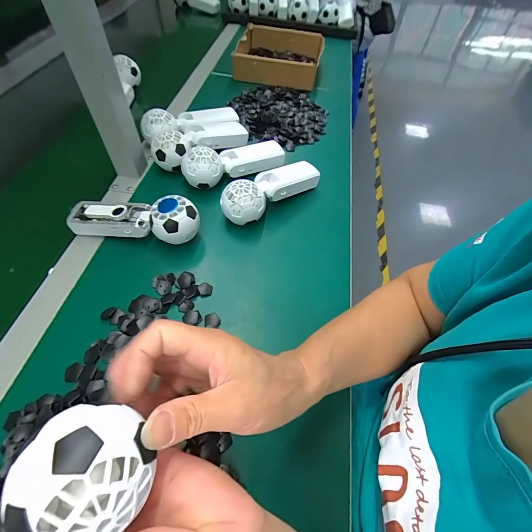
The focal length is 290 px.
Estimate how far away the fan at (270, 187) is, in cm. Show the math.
Endpoints: (221, 209), (320, 173)
Physical size ≈ 16.1 cm
Size in pixels = √((320 - 221)² + (209 - 173)²) = 105 px
Distance = focal length · physical size / size in pixels = 290 · 16.1 / 105 = 44.5 cm
